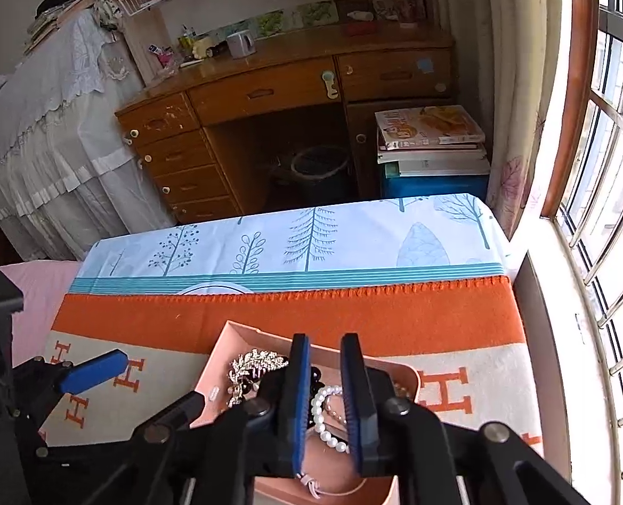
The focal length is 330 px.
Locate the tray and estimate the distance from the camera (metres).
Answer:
(375, 503), 0.175 metres

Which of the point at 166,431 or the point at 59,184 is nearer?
the point at 166,431

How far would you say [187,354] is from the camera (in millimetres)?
332

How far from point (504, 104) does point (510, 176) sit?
0.137 meters

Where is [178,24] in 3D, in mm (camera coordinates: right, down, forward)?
(-629, -1064, 1154)

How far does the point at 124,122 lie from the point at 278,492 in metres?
1.265

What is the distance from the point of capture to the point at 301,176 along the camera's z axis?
1.236 metres

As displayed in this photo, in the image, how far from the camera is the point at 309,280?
0.362 m

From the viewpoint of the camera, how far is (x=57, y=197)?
3.949 ft

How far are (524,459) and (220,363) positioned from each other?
0.889ft

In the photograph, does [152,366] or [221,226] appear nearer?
[152,366]

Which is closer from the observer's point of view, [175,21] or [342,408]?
[342,408]

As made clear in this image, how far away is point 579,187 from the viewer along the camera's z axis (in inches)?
25.17

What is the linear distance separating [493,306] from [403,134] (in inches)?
20.94

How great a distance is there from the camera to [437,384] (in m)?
0.251

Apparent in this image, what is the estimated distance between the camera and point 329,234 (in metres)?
0.403

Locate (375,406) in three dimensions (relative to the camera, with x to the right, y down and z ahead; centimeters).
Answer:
(1.6, 3.9, 7.4)

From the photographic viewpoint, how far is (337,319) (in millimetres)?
320
